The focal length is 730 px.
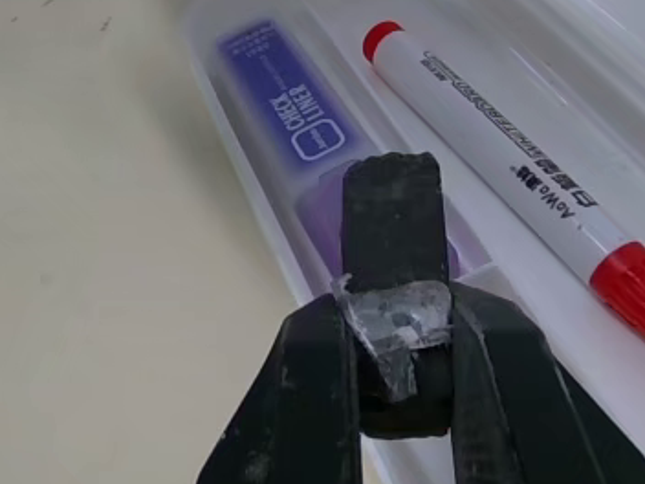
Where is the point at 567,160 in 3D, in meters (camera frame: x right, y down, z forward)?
(0.060, -0.020, 0.177)

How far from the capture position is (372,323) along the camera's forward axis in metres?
0.09

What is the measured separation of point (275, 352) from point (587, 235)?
10.0cm

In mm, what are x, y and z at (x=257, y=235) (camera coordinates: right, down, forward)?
(-17, -2, 188)

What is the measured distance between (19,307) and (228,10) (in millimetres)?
114

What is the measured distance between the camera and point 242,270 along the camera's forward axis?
0.18 meters

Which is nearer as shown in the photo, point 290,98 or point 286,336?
point 286,336

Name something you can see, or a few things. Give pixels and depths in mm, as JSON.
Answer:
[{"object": "small dark block", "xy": [393, 237], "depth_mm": 100}]

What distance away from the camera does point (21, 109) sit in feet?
0.79

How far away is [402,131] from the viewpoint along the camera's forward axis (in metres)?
0.19

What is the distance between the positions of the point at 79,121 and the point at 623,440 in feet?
0.66

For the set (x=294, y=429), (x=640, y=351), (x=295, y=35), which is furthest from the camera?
(x=295, y=35)

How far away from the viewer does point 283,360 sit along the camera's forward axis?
79 mm

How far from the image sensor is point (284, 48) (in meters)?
0.20

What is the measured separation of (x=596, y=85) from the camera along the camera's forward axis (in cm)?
18.3

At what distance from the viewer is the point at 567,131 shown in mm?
181

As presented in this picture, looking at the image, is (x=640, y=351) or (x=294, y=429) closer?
(x=294, y=429)
